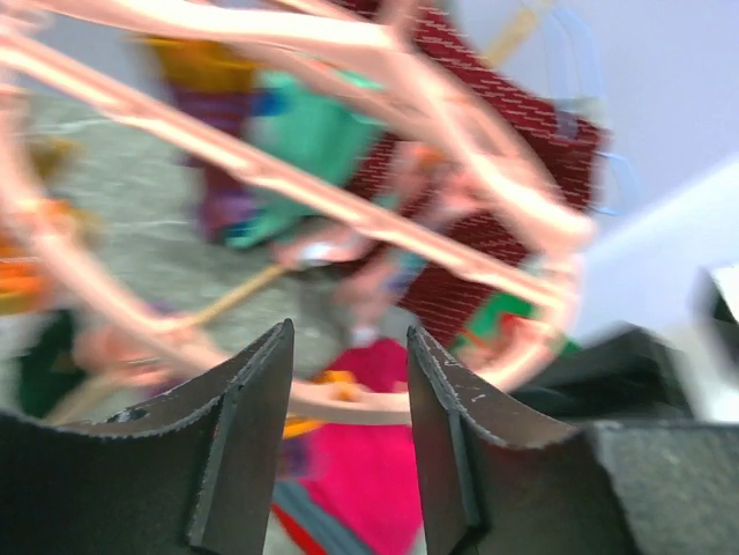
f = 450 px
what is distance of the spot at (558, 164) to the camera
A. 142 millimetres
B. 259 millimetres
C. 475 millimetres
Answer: C.
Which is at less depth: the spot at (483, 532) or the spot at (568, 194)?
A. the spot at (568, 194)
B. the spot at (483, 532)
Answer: B.
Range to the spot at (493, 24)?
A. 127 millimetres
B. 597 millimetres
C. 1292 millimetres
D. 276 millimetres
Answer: B.
